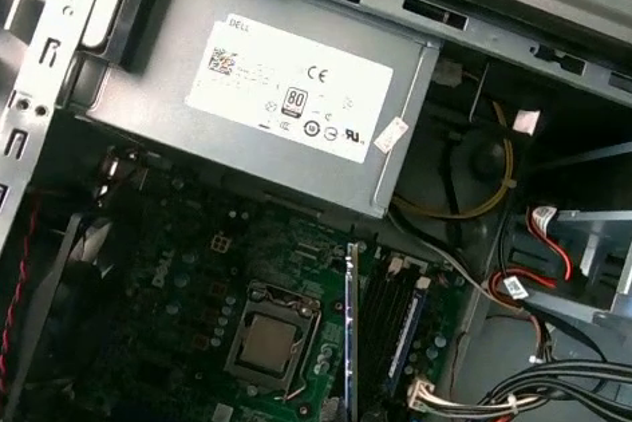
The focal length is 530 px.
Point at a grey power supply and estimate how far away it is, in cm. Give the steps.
Pixel: (269, 81)
Opposite edges: (142, 34), (411, 130)
Apparent span = sqrt((411 - 142)**2 + (130 - 34)**2) = 286 px
Real span ~ 12.0 cm
Depth = focal length * real span / apparent span = 530 * 12.0 / 286 = 22.2 cm
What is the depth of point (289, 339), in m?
0.357
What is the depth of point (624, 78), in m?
0.221
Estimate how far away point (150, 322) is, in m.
0.358
